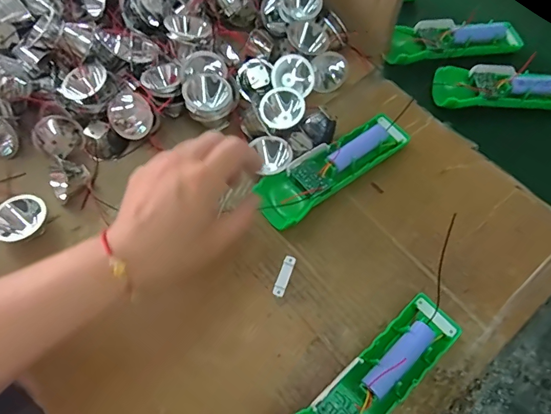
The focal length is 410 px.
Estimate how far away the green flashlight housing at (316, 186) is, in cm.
37.5
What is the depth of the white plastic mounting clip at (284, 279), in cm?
34.9
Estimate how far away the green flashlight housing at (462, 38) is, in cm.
46.6
